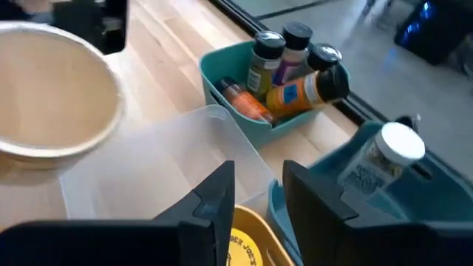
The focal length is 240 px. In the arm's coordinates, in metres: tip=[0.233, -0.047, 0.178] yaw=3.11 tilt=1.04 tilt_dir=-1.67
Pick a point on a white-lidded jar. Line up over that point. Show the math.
White-lidded jar: at (384, 159)
Where the gripper would land: (237, 229)
Error right in the picture ≈ 0.160 m
Error up in the picture ≈ 0.083 m
Picture right, in the arm's axes = (cos(yaw), sin(yaw)) = (cos(3.11), sin(3.11)) = (-1.000, 0.032)
Picture up, in the arm's axes = (-sin(yaw), cos(yaw)) = (-0.032, -1.000)
Move = error right * picture right + error up * picture up = 0.160 * (-1.000, 0.032) + 0.083 * (-0.032, -1.000) = (-0.163, -0.078) m
Goal = tip + move = (0.233, -0.047) + (-0.163, -0.078) = (0.070, -0.125) m
Length of the move = sqrt((-0.163)^2 + (-0.078)^2) = 0.181 m
Lined up already (within 0.02 m)? 0.181 >= 0.02, so no
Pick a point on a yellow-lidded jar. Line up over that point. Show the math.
Yellow-lidded jar: at (247, 240)
Where the gripper would land: (237, 229)
Error right in the picture ≈ 0.007 m
Error up in the picture ≈ -0.007 m
Picture right, in the arm's axes = (cos(yaw), sin(yaw)) = (cos(3.11), sin(3.11)) = (-1.000, 0.032)
Picture up, in the arm's axes = (-sin(yaw), cos(yaw)) = (-0.032, -1.000)
Move = error right * picture right + error up * picture up = 0.007 * (-1.000, 0.032) + (-0.007) * (-0.032, -1.000) = (-0.007, 0.007) m
Goal = tip + move = (0.233, -0.047) + (-0.007, 0.007) = (0.226, -0.040) m
Length of the move = sqrt((-0.007)^2 + 0.007^2) = 0.010 m
Lined up already (within 0.02 m)? 0.010 < 0.02, so yes
